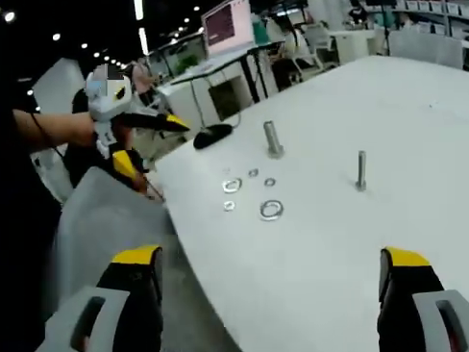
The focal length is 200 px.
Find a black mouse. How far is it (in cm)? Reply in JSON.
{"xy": [210, 134], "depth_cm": 51.4}
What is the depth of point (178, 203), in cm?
35.9
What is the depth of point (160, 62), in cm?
409.3
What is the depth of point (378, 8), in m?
2.262
